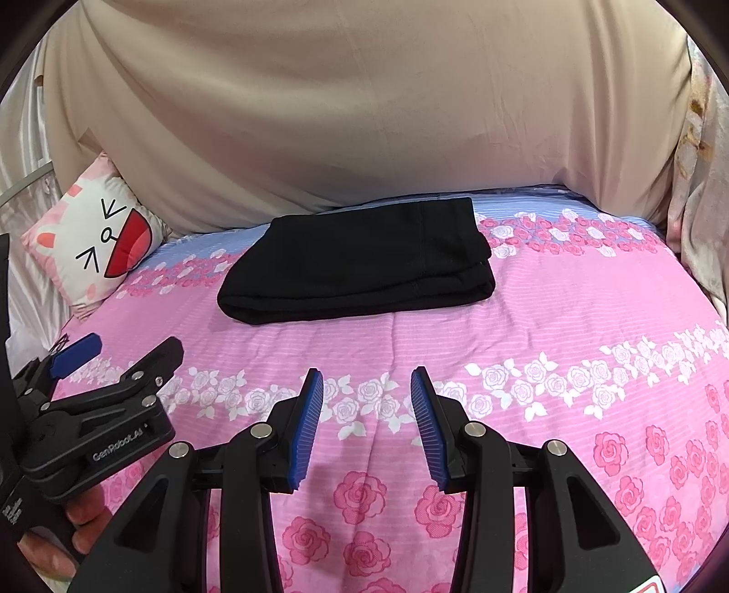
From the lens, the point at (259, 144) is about 39.0 centimetres away.
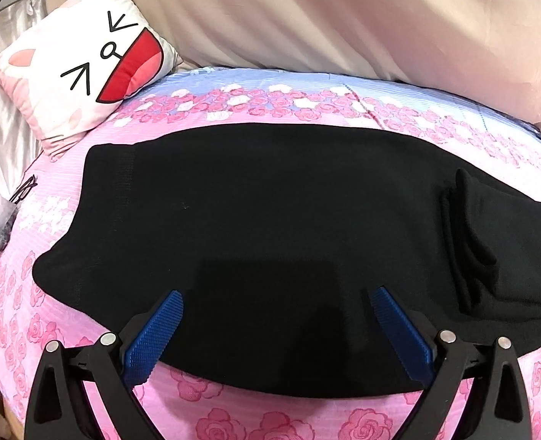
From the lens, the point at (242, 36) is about 35.9 centimetres away.
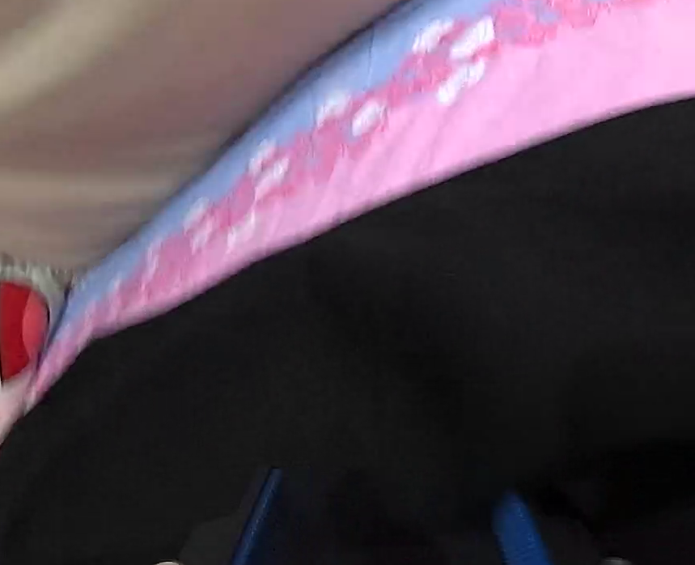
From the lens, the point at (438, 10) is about 37.8 centimetres away.
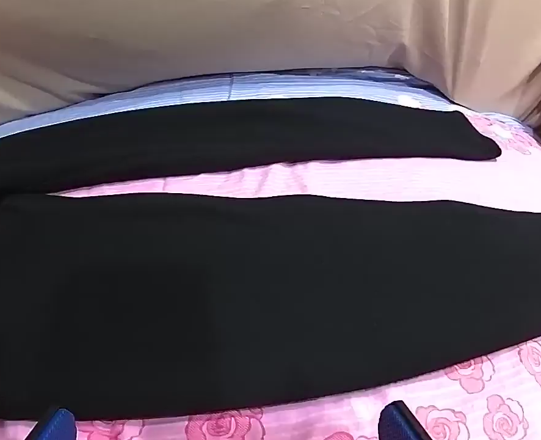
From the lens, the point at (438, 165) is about 38.6 centimetres away.
